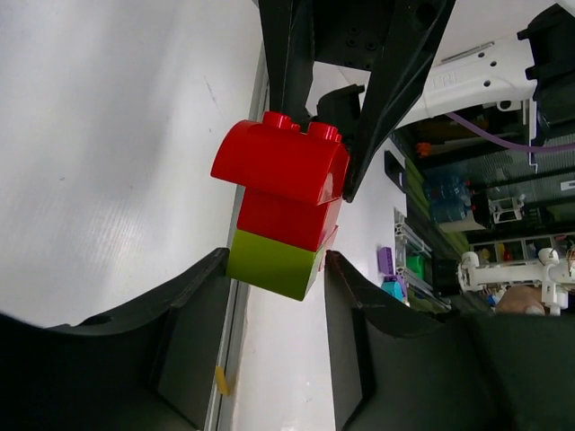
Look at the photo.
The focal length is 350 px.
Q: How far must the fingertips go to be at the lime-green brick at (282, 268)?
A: 0.7 inches.
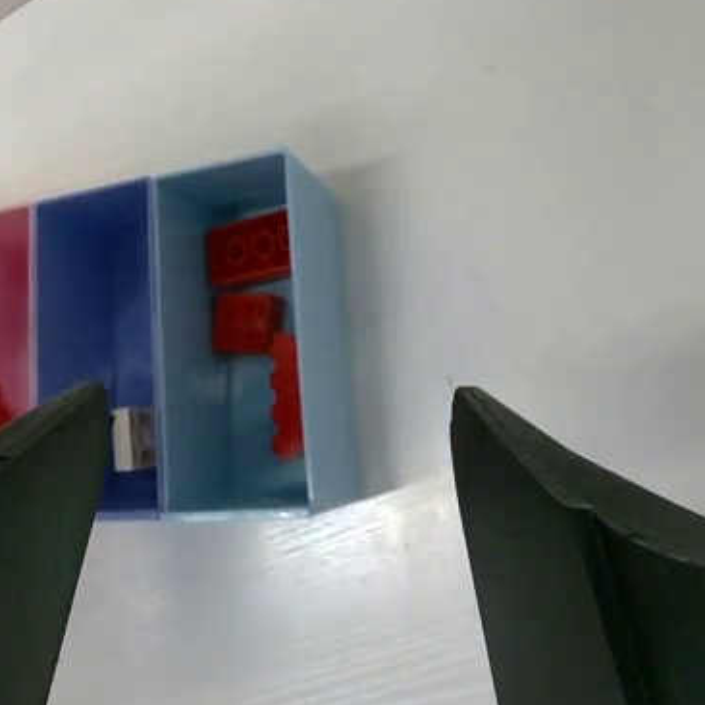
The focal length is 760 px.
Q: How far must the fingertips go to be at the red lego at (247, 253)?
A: 10.2 inches.
